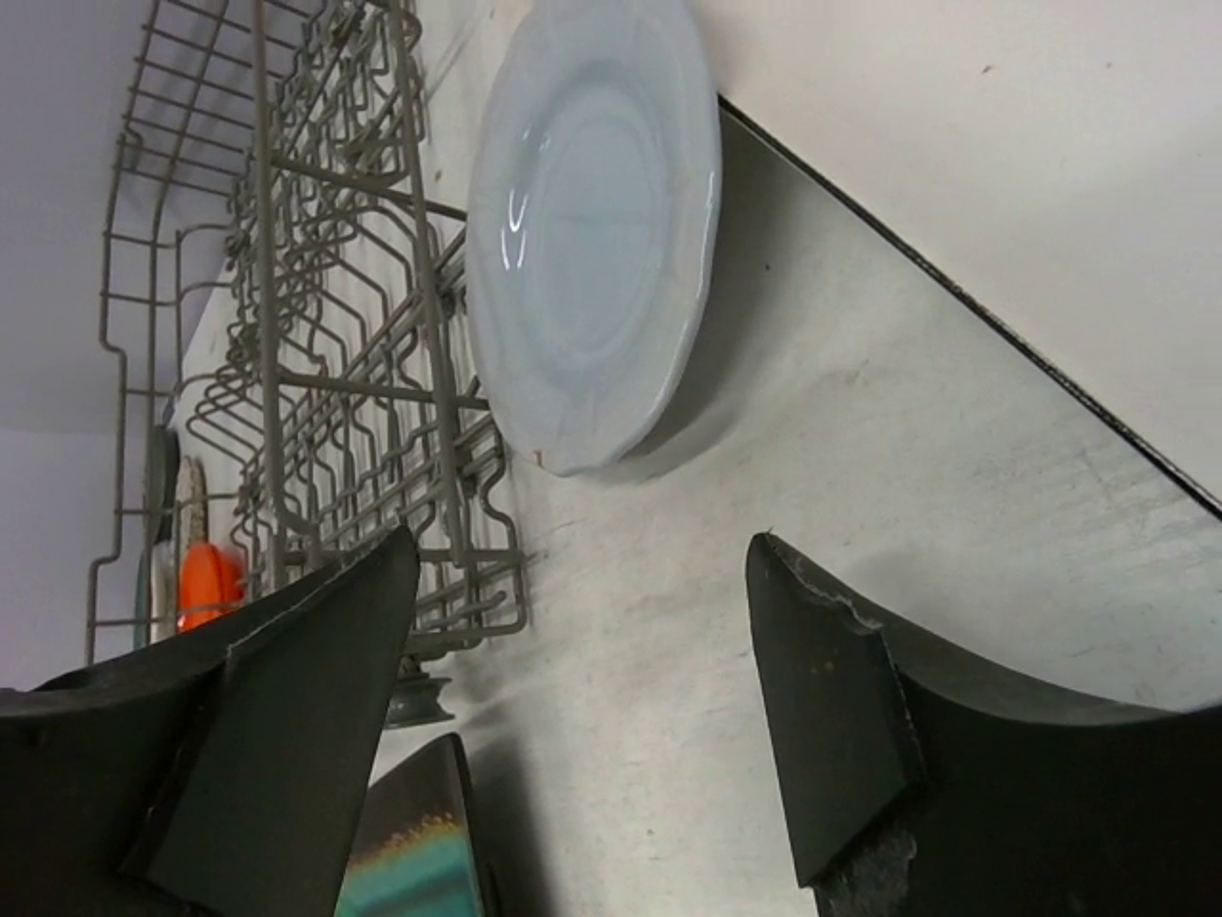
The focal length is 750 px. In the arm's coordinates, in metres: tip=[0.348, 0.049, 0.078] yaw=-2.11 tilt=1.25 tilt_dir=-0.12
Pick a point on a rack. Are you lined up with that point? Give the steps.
Rack: at (340, 415)
Where the gripper would land, going straight down: (779, 561)
Offset right in the picture: about -0.295 m
Offset up in the picture: about 0.088 m
Picture right, in the arm's axes = (cos(yaw), sin(yaw)) = (cos(-2.11), sin(-2.11)) = (-0.513, -0.858)
Picture up, in the arm's axes = (-sin(yaw), cos(yaw)) = (0.858, -0.513)
Move = offset right * picture right + offset up * picture up = -0.295 * (-0.513, -0.858) + 0.088 * (0.858, -0.513) = (0.227, 0.208) m
New position = tip + move = (0.348, 0.049) + (0.227, 0.208) = (0.575, 0.257) m
Length of the move = sqrt(0.227^2 + 0.208^2) = 0.308 m
Lined up (within 0.02 m)? 0.308 >= 0.02, so no
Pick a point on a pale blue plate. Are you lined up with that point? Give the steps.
Pale blue plate: at (596, 186)
Where the gripper would land, going straight down: (779, 561)
Offset right in the picture: about -0.053 m
Offset up in the picture: about 0.118 m
Picture right, in the arm's axes = (cos(yaw), sin(yaw)) = (cos(-2.11), sin(-2.11)) = (-0.513, -0.858)
Picture up, in the arm's axes = (-sin(yaw), cos(yaw)) = (0.858, -0.513)
Move = offset right * picture right + offset up * picture up = -0.053 * (-0.513, -0.858) + 0.118 * (0.858, -0.513) = (0.128, -0.015) m
New position = tip + move = (0.348, 0.049) + (0.128, -0.015) = (0.476, 0.034) m
Length of the move = sqrt(0.128^2 + (-0.015)^2) = 0.129 m
Lined up (within 0.02 m)? 0.129 >= 0.02, so no
